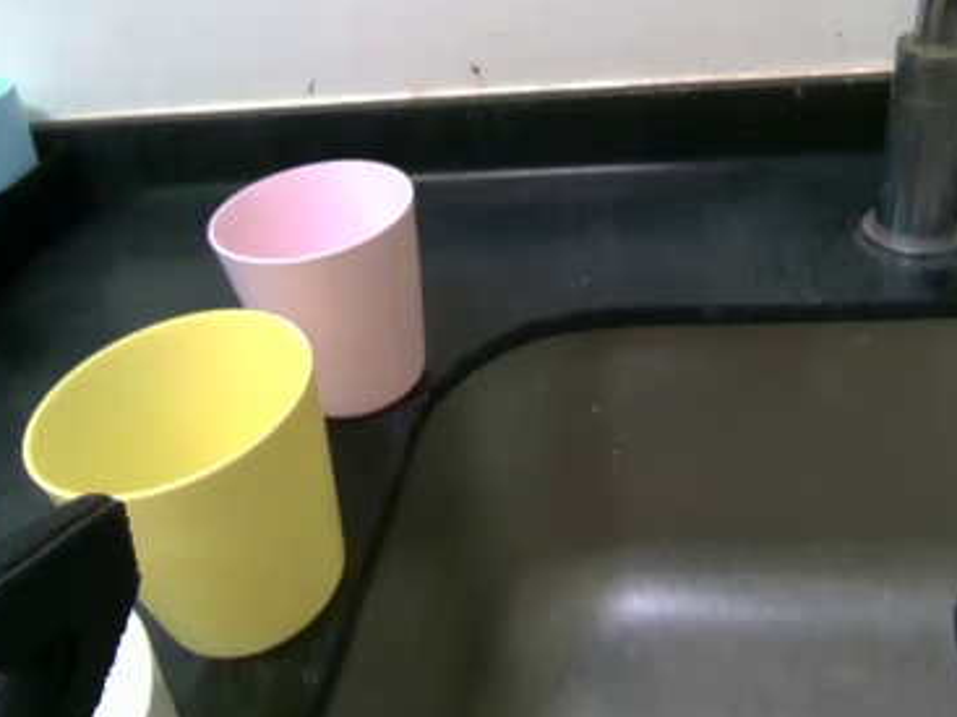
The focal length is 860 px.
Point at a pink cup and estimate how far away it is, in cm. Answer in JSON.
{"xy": [316, 228], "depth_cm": 33.8}
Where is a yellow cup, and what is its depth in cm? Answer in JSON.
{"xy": [176, 426], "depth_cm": 26.2}
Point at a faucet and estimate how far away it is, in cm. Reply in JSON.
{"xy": [953, 126], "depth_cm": 35.7}
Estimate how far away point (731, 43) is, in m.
0.467
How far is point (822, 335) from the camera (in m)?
0.331
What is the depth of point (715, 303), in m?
0.347
